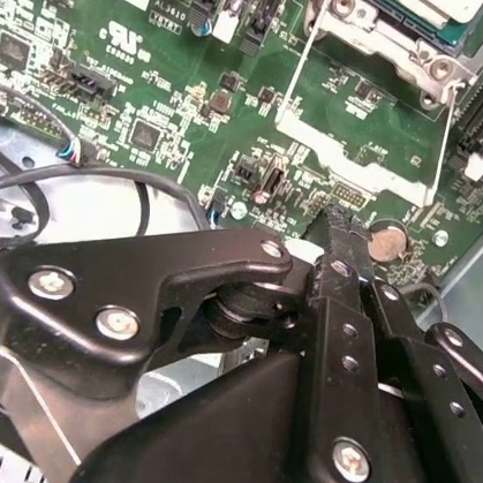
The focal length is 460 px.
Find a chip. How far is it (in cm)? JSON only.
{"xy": [13, 52], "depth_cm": 18.2}
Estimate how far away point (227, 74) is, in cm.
18.7
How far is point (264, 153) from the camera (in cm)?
20.6
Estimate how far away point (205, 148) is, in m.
0.205
